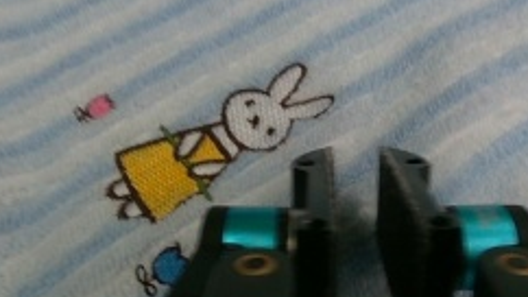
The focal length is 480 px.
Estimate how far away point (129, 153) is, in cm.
16.0
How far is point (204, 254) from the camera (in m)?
0.081
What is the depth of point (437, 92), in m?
0.161
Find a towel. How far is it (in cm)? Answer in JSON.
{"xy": [101, 55], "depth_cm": 17.5}
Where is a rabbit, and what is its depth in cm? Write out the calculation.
Pixel: (171, 167)
Opposite edges: (111, 198), (321, 96)
Size in pixels = sqrt((321 - 111)**2 + (198 - 96)**2) = 233 px
Actual size ~ 7.7 cm
Depth = focal length * actual size / size in pixels = 480 * 7.7 / 233 = 15.9 cm
